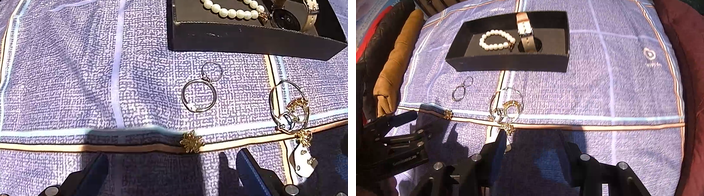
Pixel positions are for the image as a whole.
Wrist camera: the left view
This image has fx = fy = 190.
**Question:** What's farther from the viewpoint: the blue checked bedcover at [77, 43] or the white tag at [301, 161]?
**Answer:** The blue checked bedcover sits farther back.

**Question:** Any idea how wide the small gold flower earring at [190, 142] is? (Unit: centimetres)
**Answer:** I'd estimate 1.9 centimeters.

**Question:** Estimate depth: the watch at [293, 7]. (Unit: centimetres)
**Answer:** Roughly 20.4 centimeters from the viewpoint.

